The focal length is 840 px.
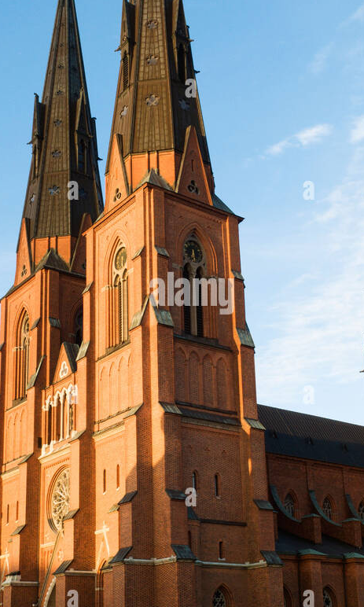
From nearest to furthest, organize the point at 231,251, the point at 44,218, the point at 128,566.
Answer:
the point at 128,566, the point at 231,251, the point at 44,218

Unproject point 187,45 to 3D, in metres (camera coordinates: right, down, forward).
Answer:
(0.33, -15.14, 49.73)

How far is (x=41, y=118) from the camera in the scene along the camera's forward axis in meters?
58.4

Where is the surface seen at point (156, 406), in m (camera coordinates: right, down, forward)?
(-1.19, 4.71, 38.39)

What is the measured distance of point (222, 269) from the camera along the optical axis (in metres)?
45.7

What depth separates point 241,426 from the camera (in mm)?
41978

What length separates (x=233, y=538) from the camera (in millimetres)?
39666

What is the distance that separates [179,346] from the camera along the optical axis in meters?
41.4

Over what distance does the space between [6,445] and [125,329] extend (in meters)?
13.6

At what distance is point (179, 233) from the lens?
44.1 m

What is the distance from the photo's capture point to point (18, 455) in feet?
165

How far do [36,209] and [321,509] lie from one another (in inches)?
1068

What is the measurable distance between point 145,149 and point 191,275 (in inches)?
300

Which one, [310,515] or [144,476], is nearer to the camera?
[144,476]

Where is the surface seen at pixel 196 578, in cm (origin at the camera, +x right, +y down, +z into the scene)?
(62, 1203, 3638)

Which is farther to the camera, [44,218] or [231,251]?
[44,218]

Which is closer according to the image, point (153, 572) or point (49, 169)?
point (153, 572)

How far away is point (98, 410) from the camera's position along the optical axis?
43.1 meters

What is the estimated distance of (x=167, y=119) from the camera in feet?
153

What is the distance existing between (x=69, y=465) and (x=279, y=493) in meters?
15.0

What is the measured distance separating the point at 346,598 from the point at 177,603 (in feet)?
50.0

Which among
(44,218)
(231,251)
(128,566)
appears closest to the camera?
(128,566)

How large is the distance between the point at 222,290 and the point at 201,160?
7580mm
